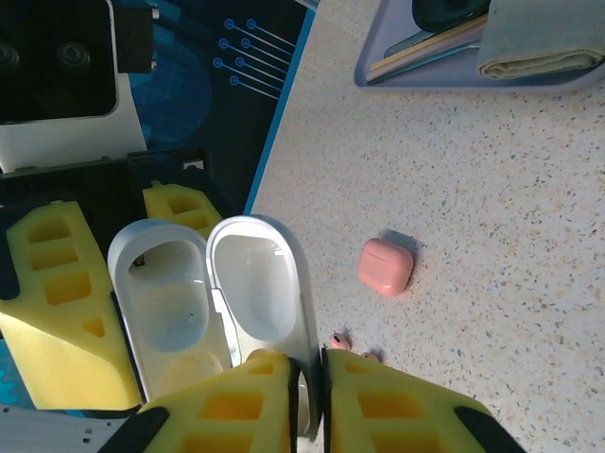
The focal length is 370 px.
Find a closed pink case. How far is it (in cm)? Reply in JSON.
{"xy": [386, 266], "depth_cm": 31.7}
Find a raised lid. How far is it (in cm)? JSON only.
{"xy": [252, 274], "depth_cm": 8.7}
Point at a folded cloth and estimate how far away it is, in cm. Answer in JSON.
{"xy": [543, 38], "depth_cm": 21.7}
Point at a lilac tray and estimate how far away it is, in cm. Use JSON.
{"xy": [444, 75], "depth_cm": 33.3}
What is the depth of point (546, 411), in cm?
20.4
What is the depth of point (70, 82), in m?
0.115
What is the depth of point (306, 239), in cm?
49.7
